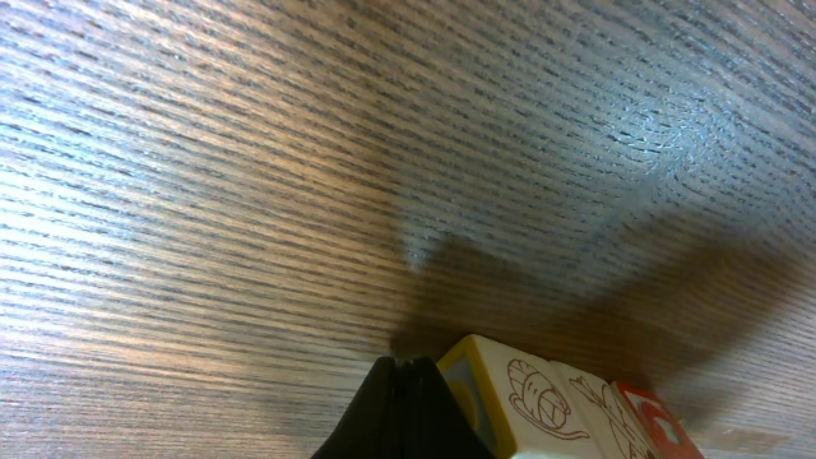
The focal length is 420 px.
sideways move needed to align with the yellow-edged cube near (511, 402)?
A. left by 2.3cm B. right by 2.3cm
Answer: B
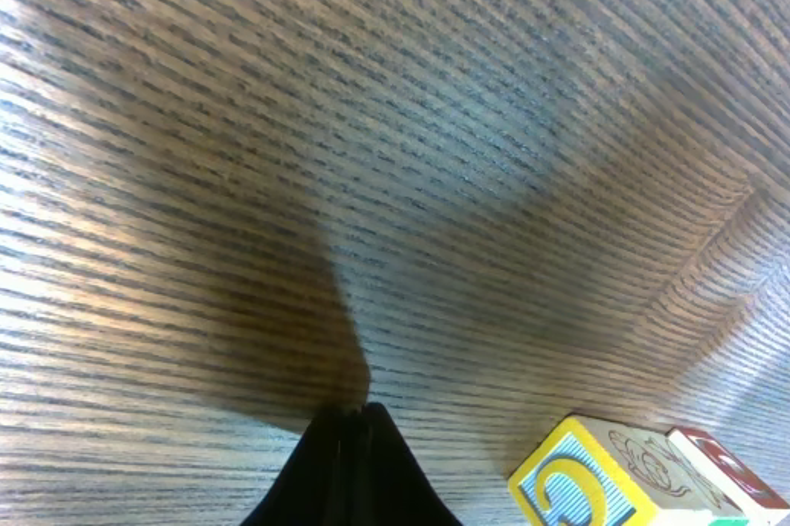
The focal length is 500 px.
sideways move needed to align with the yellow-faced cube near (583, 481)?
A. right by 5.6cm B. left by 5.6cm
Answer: A
